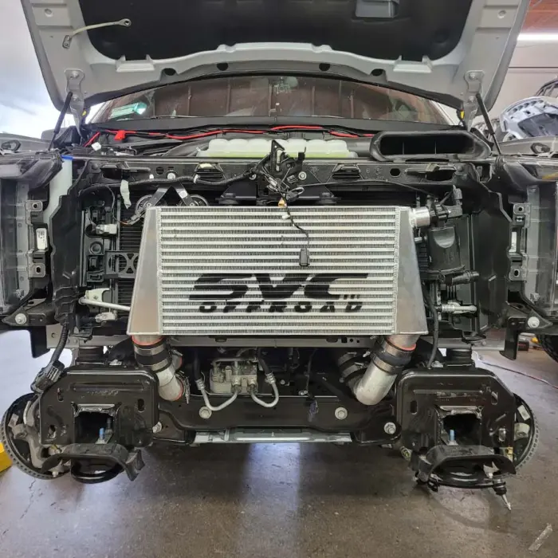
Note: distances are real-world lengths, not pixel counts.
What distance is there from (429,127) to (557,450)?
2.22 m

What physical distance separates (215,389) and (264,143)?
111 centimetres

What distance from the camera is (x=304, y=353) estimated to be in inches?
82.4

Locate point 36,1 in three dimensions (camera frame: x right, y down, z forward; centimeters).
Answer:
(-119, -137, 211)

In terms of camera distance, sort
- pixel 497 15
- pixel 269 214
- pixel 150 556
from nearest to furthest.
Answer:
pixel 269 214 → pixel 150 556 → pixel 497 15

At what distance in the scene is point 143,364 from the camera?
164cm

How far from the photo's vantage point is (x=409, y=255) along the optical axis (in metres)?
1.56

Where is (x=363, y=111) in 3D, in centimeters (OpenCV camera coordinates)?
(51, -101, 259)

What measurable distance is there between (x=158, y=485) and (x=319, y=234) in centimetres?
169

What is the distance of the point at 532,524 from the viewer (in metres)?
2.06

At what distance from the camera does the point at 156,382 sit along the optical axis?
5.33 ft

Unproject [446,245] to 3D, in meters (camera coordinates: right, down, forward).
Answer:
(0.68, -0.14, 1.74)

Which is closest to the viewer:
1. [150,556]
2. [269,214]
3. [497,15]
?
[269,214]

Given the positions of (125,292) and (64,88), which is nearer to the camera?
(125,292)

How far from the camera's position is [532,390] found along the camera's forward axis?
12.8 feet

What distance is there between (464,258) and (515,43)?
1.42 meters

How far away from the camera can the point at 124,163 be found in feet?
5.66

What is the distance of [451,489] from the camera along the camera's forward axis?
232 cm

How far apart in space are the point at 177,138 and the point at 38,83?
6.07 metres

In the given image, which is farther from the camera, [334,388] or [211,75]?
[211,75]

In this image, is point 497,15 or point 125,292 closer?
point 125,292

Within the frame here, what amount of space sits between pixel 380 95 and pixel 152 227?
184cm

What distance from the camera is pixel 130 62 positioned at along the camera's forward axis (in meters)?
2.49
